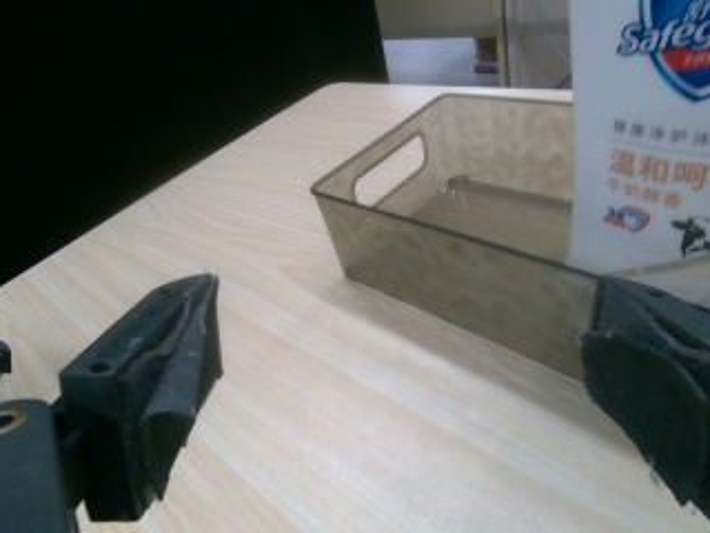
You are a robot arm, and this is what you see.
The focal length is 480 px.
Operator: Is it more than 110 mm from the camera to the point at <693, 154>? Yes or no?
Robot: Yes.
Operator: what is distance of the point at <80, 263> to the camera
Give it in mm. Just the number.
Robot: 492
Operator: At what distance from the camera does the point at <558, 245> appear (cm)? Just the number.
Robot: 32.8
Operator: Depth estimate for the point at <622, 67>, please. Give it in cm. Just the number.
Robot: 16.2
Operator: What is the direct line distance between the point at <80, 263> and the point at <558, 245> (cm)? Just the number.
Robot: 45.0
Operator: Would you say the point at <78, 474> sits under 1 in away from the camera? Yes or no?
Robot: No.
